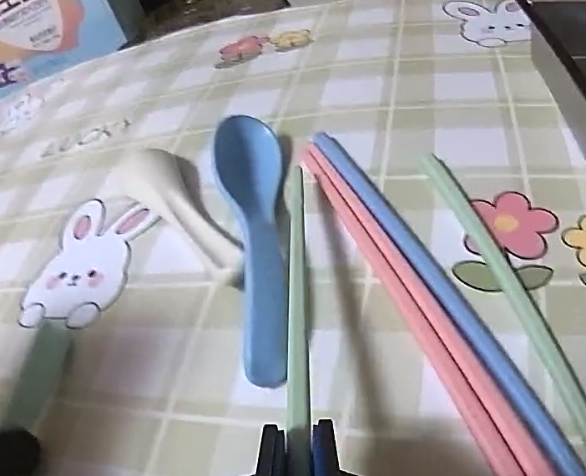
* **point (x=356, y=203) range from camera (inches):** 8.8
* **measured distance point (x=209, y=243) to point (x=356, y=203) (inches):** 2.7
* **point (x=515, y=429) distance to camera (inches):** 5.3
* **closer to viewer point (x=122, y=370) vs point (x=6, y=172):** point (x=122, y=370)
